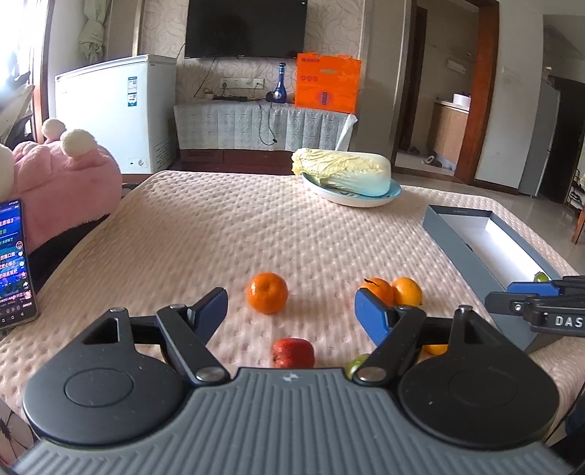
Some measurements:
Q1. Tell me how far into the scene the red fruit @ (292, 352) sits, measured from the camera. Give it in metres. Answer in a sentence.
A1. The red fruit @ (292, 352) sits 0.190 metres from the camera.

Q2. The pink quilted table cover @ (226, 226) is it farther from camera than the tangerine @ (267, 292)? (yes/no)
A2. yes

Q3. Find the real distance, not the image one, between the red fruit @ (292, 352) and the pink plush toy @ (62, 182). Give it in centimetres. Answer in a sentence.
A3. In the real scene, the red fruit @ (292, 352) and the pink plush toy @ (62, 182) are separated by 36.8 centimetres, point to point.

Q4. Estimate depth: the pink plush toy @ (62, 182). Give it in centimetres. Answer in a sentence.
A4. Seen from the camera, the pink plush toy @ (62, 182) lies at a depth of 27.6 centimetres.

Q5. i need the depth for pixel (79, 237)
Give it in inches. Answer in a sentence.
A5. Pixel (79, 237) has a depth from the camera of 11.8 inches.

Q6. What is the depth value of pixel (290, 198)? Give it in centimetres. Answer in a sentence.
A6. From the lens, pixel (290, 198) is about 49.9 centimetres away.

